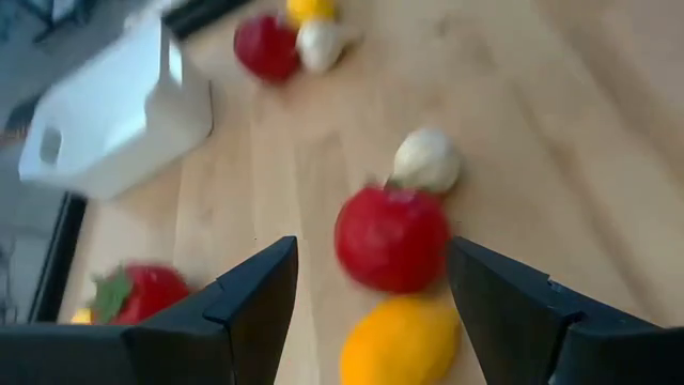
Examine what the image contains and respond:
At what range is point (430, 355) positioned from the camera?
6.67 inches

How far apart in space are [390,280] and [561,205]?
0.385ft

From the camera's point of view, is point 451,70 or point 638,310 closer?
point 638,310

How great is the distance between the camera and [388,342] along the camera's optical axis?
174mm

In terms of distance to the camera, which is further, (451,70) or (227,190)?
(227,190)

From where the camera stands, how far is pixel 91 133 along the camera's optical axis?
0.45m

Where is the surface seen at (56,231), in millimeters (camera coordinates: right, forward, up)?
(-341, 405, -42)

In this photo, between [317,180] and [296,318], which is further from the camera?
[317,180]

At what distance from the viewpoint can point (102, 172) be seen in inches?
14.74

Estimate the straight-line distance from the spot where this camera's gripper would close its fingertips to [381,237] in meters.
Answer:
0.07

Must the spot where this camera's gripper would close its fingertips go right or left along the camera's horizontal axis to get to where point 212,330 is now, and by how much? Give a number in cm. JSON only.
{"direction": "left", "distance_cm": 3.1}

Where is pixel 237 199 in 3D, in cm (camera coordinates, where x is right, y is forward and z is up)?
(-10.2, 32.9, -0.3)

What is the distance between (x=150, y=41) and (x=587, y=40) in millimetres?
436

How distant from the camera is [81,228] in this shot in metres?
0.42

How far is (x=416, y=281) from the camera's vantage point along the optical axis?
0.620ft

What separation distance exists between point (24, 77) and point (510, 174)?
4.48 metres

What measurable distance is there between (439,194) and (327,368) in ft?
0.46

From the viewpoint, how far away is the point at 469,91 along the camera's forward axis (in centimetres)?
27.2

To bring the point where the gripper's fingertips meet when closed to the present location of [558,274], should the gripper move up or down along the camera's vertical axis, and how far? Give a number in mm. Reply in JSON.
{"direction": "down", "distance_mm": 26}

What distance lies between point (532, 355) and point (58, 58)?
4294 mm

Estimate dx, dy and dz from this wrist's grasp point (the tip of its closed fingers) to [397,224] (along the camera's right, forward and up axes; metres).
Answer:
(0.018, 0.075, 0.004)

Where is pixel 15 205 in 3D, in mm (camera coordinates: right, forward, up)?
(-2137, 2223, -65)

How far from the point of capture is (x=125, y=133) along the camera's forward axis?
460 millimetres

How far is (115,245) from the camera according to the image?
377 millimetres

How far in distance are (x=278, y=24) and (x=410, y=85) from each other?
0.500 feet

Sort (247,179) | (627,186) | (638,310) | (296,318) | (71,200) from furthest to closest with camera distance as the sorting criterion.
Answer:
(71,200) > (247,179) > (296,318) > (627,186) > (638,310)

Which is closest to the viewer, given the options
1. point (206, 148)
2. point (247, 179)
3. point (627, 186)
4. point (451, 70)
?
point (627, 186)
